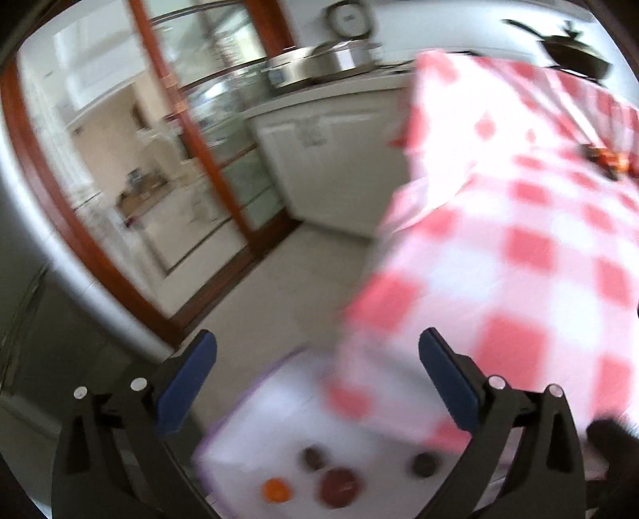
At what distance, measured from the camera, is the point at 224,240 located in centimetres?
176.1

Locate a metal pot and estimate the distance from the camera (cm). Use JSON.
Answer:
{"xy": [319, 64], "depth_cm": 80.3}

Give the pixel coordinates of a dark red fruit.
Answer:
(340, 487)

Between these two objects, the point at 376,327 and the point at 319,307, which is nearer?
the point at 376,327

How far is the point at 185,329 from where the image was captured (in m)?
1.213

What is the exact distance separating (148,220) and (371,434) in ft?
13.023

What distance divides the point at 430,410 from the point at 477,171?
293 millimetres

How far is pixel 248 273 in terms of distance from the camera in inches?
54.56

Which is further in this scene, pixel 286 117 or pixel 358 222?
pixel 358 222

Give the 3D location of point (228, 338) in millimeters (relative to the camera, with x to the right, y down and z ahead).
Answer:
(-430, 365, 1084)

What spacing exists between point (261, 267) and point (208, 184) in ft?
1.827

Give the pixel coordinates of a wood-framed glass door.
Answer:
(191, 132)

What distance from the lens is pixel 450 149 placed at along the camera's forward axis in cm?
22.4

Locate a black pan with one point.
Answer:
(575, 52)

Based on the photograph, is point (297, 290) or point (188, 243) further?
point (188, 243)

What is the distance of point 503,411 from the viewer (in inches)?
1.85

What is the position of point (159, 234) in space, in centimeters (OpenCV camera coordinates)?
(-185.3, -32.0, 242.1)

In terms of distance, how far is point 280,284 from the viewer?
48.83 inches

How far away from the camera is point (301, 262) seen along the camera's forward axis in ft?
4.286

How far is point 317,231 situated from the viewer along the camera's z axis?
4.796 feet

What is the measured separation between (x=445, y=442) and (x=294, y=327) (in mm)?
927

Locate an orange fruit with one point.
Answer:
(276, 490)
